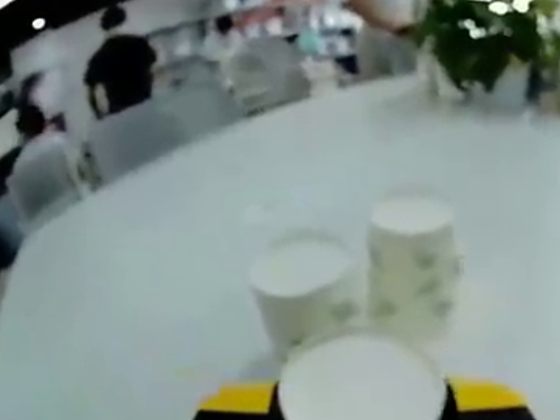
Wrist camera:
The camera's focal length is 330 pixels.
Q: Which is closest to the camera between the surface at (x=241, y=84) and the surface at (x=306, y=11)?
A: The surface at (x=241, y=84)
Q: Straight-line distance, the surface at (x=180, y=211) to the surface at (x=338, y=22)?
A: 5.73 meters
Q: Which one is farther, camera-wise: the surface at (x=338, y=22) or the surface at (x=379, y=267)?
A: The surface at (x=338, y=22)
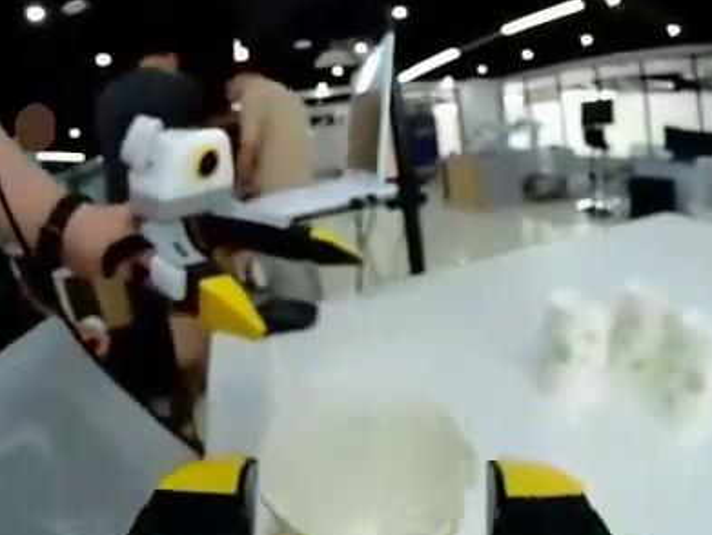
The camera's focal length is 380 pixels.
Q: Which is closest to the camera between the surface at (x=346, y=82) and the surface at (x=81, y=390)?
A: The surface at (x=81, y=390)
Q: Straight-line distance, the surface at (x=441, y=115) to the surface at (x=474, y=230)?
A: 2.32 meters
Q: Which one is farther, camera-wise: the surface at (x=492, y=262) or the surface at (x=441, y=115)?
A: The surface at (x=441, y=115)
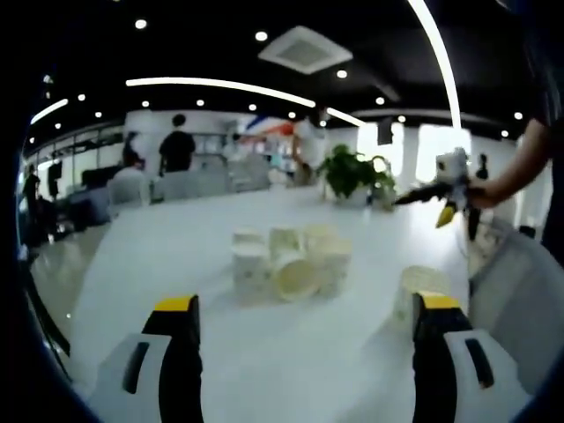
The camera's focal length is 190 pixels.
Q: Which is closest to the camera between the surface at (x=285, y=213) and the surface at (x=430, y=323)?
A: The surface at (x=430, y=323)
Q: Straight-line distance, the surface at (x=386, y=99) to the surface at (x=430, y=323)?
A: 5.06 meters
Q: Which one is farther, camera-wise: the surface at (x=196, y=261) or the surface at (x=386, y=99)?
A: The surface at (x=386, y=99)
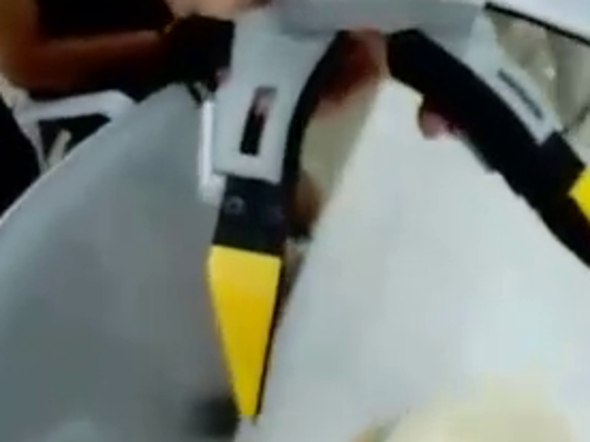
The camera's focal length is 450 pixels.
Q: Which is closest to the camera between the surface at (x=191, y=118) and the surface at (x=84, y=159)?
A: The surface at (x=84, y=159)
Q: Straight-line distance, the surface at (x=43, y=97) to the surface at (x=84, y=159)?
A: 0.65 meters
Q: Which one is farther, camera-wise: the surface at (x=187, y=329) or the surface at (x=103, y=263)?
A: The surface at (x=187, y=329)
